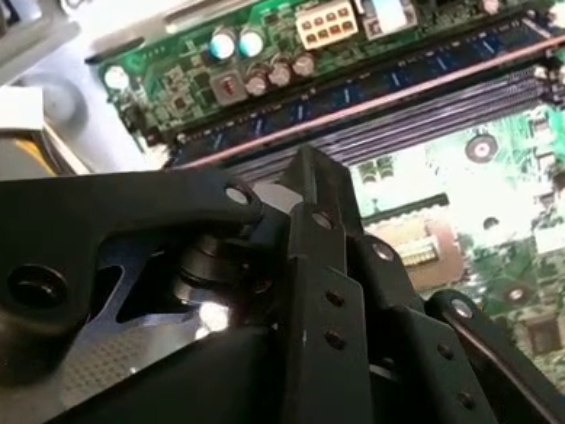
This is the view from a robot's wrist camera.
Measured from the camera, point (244, 129) sits behind point (304, 278) by 10.0 centimetres.
The distance from the camera to point (440, 143) is 21.7 centimetres.
Measured from the camera, point (327, 12) is 18.3 centimetres away.
Looking at point (419, 31) and point (118, 134), the one further back is point (118, 134).
The camera sees point (128, 102) at a depth of 21.5 centimetres.
